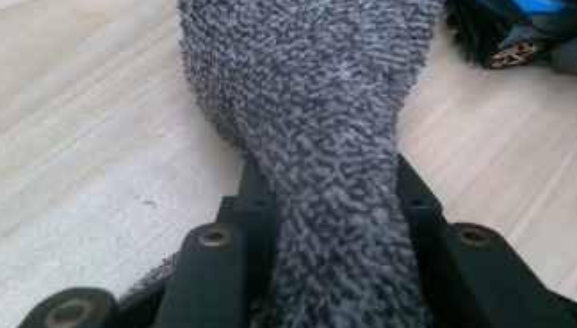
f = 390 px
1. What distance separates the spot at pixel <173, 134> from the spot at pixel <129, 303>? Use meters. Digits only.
0.074
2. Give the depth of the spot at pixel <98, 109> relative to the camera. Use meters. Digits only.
0.129
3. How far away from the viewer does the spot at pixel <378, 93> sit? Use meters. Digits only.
0.085
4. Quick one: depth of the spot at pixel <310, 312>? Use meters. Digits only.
0.065
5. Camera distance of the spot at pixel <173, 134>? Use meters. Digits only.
0.131
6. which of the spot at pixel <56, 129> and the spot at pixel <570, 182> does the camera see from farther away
spot at pixel <570, 182>
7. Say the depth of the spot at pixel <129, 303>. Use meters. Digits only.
0.067
